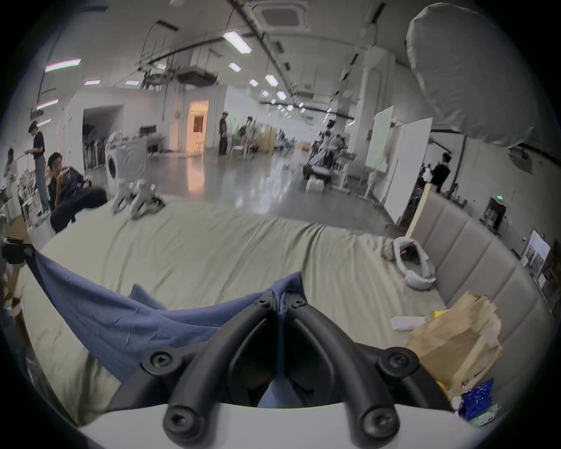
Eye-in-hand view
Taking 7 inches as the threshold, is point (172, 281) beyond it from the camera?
Yep

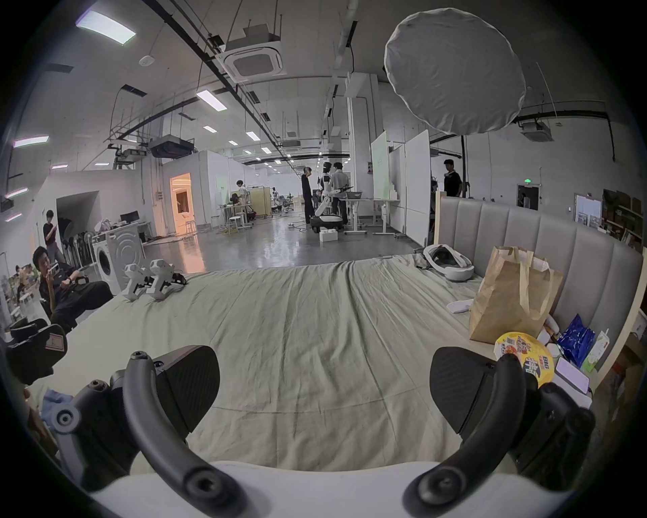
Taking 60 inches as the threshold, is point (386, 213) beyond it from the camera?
Yep

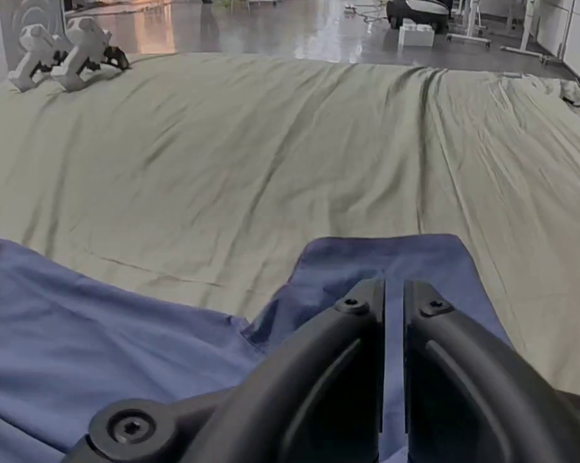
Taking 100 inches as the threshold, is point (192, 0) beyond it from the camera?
Yep

